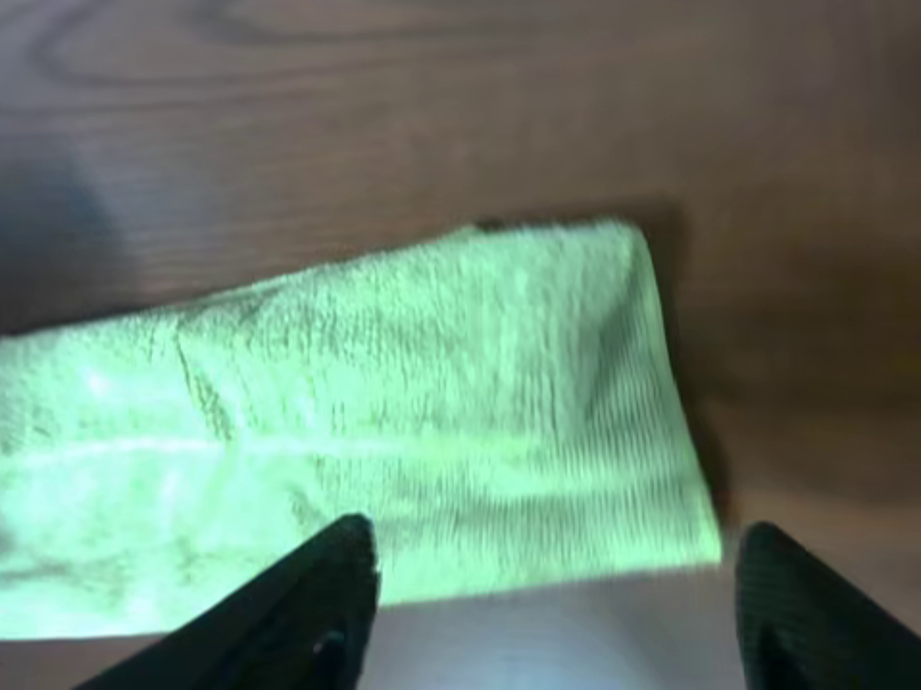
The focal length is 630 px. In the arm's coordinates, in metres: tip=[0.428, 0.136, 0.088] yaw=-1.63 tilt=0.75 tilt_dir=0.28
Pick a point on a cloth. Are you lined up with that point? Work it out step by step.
Cloth: at (425, 385)
Where the gripper would land, going straight down: (649, 545)
Gap right in the image ≈ -0.066 m
Gap up in the image ≈ 0.048 m
Image right, in the arm's axes = (cos(yaw), sin(yaw)) = (cos(-1.63), sin(-1.63)) = (-0.059, -0.998)
Image up, in the arm's axes = (-sin(yaw), cos(yaw)) = (0.998, -0.059)
Move = gap right × image right + gap up × image up = -0.066 × (-0.059, -0.998) + 0.048 × (0.998, -0.059) = (0.052, 0.063) m
New position = tip + move = (0.428, 0.136) + (0.052, 0.063) = (0.480, 0.199) m
Distance to move = √(0.052² + 0.063²) = 0.082 m
Lined up (within 0.02 m)? 0.082 ≥ 0.02, so no
